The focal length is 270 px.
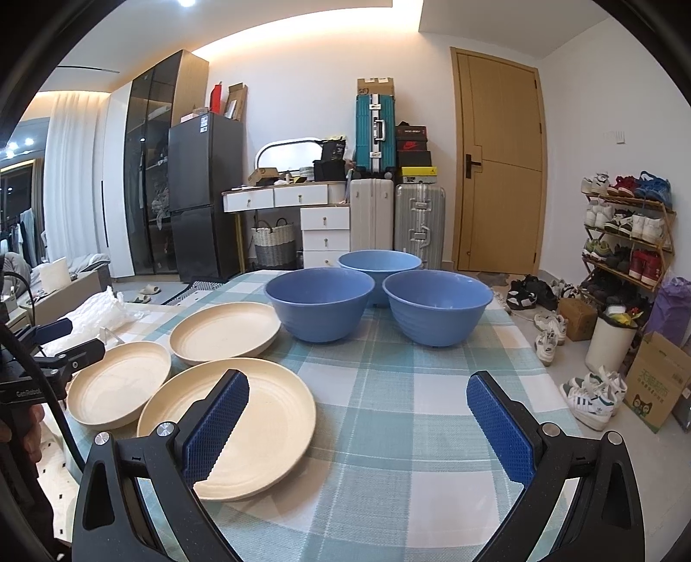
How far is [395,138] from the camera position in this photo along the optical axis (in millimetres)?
1529

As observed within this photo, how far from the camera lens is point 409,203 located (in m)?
1.549

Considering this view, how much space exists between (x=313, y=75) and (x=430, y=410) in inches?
97.24

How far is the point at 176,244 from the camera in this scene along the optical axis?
1802mm

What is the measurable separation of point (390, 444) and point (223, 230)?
2035mm

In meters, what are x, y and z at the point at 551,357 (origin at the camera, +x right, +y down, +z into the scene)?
(0.815, 0.246, 0.878)

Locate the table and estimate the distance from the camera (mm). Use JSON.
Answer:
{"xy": [389, 415], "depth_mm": 244}

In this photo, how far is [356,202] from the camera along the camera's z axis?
159.1 centimetres

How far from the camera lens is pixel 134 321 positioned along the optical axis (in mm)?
578

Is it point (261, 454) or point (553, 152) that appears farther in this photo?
point (553, 152)

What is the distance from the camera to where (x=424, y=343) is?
34.1 cm

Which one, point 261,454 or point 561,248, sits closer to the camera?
point 261,454

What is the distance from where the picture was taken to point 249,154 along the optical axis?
1925 millimetres

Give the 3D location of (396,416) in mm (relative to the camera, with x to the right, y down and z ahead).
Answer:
(38, 116, 241)

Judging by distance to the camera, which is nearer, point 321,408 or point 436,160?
point 321,408

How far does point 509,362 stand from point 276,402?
29.9cm

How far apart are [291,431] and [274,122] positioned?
7.759ft

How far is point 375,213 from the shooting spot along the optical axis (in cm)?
160.4
